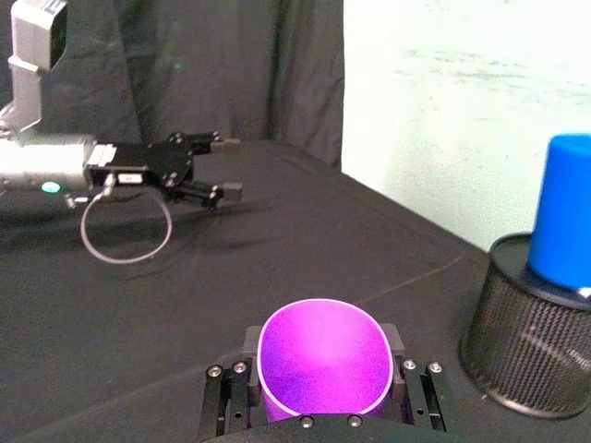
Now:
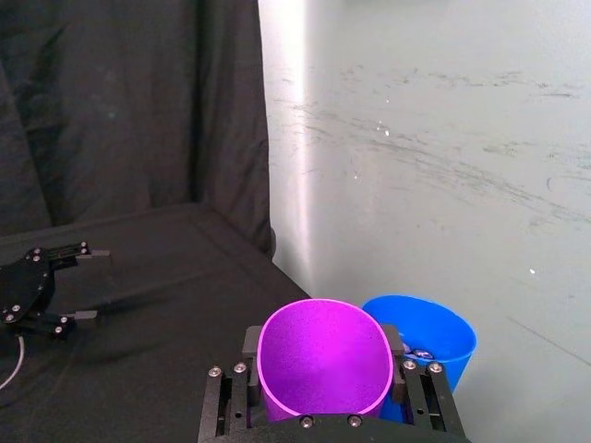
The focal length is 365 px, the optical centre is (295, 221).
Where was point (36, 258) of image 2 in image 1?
[178, 141]
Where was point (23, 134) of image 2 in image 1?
[124, 61]
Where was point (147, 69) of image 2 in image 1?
[235, 0]
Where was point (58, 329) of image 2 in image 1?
[212, 195]
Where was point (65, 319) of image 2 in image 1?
[215, 188]
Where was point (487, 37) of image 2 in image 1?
out of view
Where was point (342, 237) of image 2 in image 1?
[413, 179]
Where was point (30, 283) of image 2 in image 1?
[179, 159]
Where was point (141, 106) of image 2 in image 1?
[228, 38]
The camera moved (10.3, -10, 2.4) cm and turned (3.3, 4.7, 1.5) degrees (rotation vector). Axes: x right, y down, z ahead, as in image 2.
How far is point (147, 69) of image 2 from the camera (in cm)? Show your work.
In image 1: (235, 0)
Lens distortion: small
Without the rotation = (235, 0) rotated by (-3.3, -4.7, -1.5) degrees = (201, 26)
Shift in x = 201 - 147 = 54 px
Pixels from centre = 201 - 295 = -94 px
Depth = (focal length * move right - pixels from centre * move ahead) / shift = (365 * 10.3 - (-94) * 2.4) / 54 = (3759.5 - (-225.6)) / 54 = 3985.1 / 54 = 73.8 cm
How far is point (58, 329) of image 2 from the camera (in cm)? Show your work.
In image 1: (212, 195)
Lens distortion: small
Without the rotation = (212, 195) rotated by (-3.3, -4.7, -1.5) degrees = (180, 218)
Shift in x = 180 - 58 = 122 px
Pixels from centre = 180 - 295 = -115 px
Depth = (focal length * move right - pixels from centre * move ahead) / shift = (365 * 10.3 - (-115) * 2.4) / 122 = (3759.5 - (-276)) / 122 = 4035.5 / 122 = 33.1 cm
